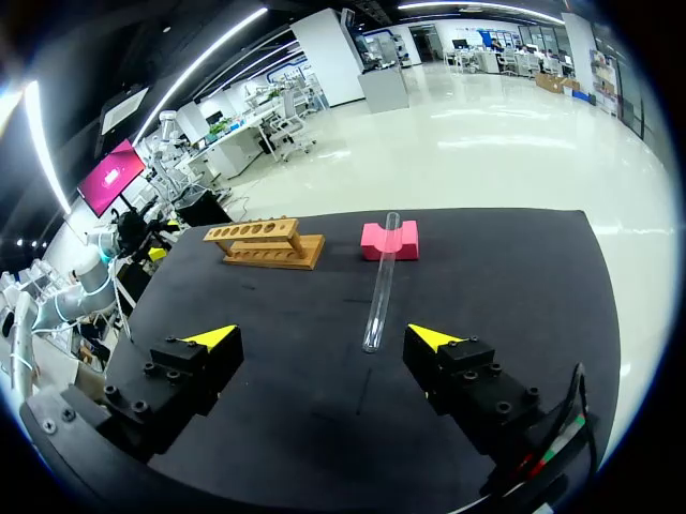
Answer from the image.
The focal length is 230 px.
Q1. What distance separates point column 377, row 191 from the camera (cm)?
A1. It's about 183.1 centimeters away.

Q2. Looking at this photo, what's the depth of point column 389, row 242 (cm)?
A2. Somewhere near 31.9 centimeters.

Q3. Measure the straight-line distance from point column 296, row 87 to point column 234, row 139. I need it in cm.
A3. Approximately 211.7 centimeters.

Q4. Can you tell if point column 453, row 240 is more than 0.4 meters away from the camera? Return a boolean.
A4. false

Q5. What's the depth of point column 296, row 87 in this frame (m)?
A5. 4.126 meters from the camera.

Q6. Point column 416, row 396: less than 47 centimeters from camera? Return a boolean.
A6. true

